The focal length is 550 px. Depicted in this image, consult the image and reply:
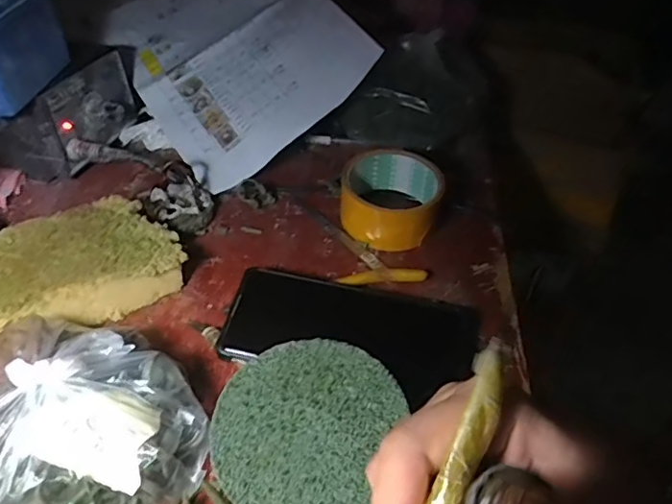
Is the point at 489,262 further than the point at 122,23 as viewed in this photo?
No

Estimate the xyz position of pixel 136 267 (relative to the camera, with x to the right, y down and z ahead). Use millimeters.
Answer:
(-137, 11, 381)

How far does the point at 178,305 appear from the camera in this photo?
41.1 centimetres

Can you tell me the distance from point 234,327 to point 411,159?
0.231 meters

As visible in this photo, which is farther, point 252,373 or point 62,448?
point 252,373

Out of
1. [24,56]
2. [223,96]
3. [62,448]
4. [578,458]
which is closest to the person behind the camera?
[578,458]

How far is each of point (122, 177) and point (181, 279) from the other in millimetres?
173

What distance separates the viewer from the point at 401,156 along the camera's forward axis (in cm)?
50.1

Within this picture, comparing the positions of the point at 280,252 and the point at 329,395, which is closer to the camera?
the point at 329,395

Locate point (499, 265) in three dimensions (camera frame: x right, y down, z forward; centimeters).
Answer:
(13.8, 1.1, 45.9)

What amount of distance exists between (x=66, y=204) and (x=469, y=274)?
1.182 ft

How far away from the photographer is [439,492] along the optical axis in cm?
18.3

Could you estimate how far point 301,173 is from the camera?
54.8 centimetres

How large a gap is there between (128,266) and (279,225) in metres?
0.149

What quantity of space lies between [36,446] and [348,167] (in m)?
0.312

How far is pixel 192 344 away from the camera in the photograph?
0.383 metres

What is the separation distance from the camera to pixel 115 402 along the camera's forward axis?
0.292 m

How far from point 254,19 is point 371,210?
0.881 feet

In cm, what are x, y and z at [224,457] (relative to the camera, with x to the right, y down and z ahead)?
(-6.0, 11.0, 29.5)

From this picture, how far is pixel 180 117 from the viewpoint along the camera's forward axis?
55.2 centimetres

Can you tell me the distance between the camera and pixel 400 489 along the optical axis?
0.603 ft

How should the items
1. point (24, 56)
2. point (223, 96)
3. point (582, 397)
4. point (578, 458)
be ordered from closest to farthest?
point (578, 458) → point (24, 56) → point (223, 96) → point (582, 397)

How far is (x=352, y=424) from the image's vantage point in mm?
307
